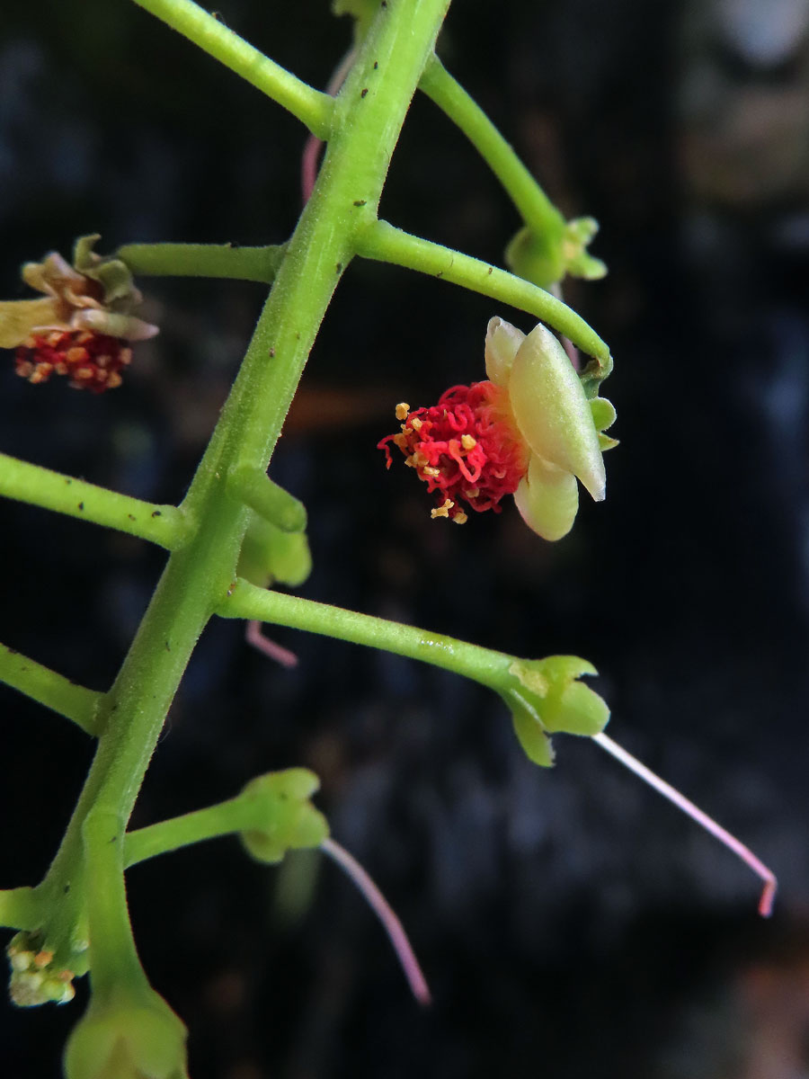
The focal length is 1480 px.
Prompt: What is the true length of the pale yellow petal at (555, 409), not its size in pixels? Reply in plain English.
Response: Around 10 millimeters long.

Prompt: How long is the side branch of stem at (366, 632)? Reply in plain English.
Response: About 18 millimeters.

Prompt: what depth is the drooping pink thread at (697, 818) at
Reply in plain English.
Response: Close to 99 millimeters.

